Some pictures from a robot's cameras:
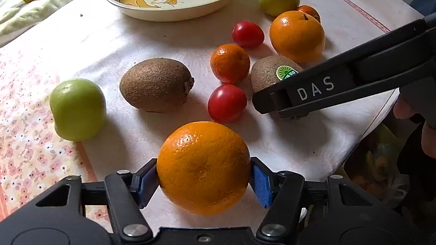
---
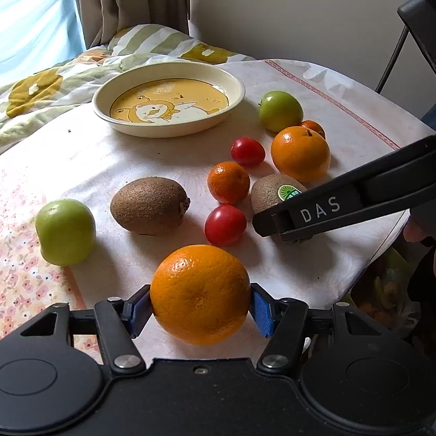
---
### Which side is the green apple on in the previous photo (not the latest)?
left

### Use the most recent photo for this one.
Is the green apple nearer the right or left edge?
left

